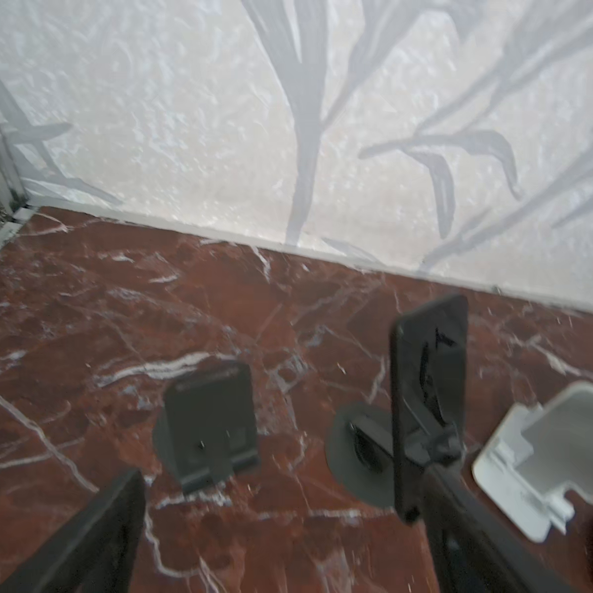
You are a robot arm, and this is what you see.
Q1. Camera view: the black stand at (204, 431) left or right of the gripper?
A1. Left

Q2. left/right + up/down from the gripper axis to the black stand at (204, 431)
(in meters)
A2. 0.054 metres left, 0.093 metres down

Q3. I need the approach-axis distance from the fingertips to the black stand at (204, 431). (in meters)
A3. 0.102 metres

